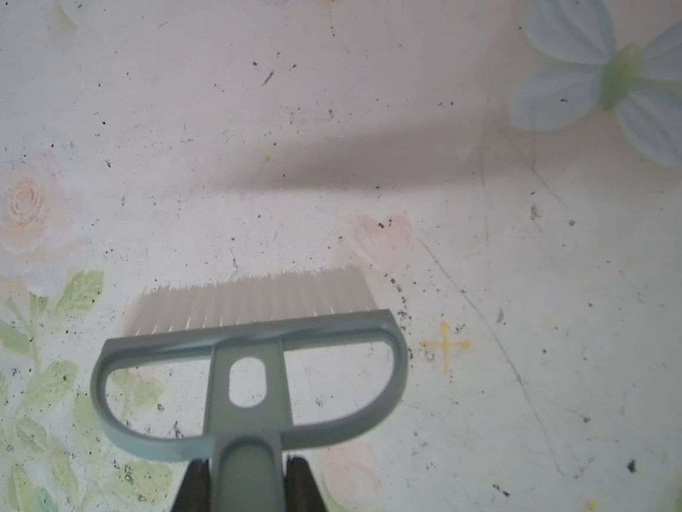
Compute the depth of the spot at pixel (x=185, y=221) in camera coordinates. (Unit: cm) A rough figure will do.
26 cm
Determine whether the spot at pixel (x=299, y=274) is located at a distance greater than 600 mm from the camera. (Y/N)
N
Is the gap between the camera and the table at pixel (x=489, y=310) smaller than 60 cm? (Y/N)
Y
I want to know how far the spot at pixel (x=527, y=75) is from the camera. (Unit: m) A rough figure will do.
0.24 m
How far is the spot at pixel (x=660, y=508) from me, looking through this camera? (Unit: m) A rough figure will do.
0.23 m
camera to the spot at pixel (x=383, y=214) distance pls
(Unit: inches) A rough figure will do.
10 in
